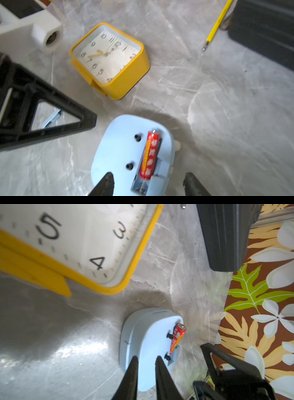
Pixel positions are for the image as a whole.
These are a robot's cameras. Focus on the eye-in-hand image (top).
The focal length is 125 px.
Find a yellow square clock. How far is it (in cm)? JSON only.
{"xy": [111, 61], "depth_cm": 22.7}
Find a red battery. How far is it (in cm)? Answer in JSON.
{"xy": [149, 155], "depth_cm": 13.0}
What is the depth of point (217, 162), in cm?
15.2
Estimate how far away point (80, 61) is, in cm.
25.0
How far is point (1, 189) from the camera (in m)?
0.21
